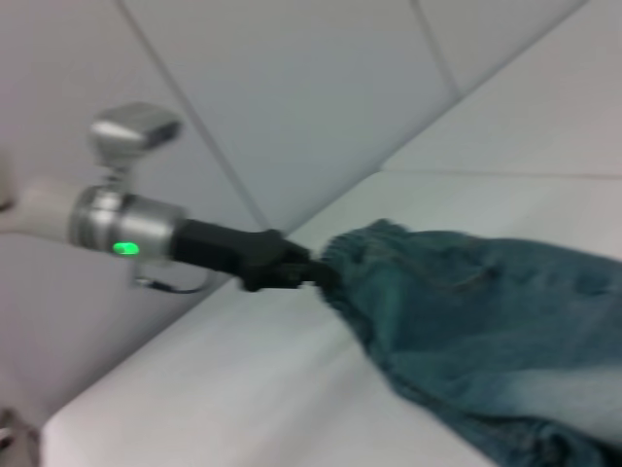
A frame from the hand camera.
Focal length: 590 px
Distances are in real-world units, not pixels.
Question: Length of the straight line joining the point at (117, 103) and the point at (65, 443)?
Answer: 41 centimetres

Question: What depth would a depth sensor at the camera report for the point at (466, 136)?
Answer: 82 centimetres

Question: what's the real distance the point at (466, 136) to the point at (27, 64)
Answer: 56 centimetres

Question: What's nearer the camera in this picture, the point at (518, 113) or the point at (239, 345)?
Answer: The point at (239, 345)

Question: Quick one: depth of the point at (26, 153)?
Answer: 70 centimetres

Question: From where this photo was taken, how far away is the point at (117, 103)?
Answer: 74 centimetres

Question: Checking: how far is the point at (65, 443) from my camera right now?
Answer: 68 centimetres

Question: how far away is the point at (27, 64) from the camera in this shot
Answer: 69 centimetres

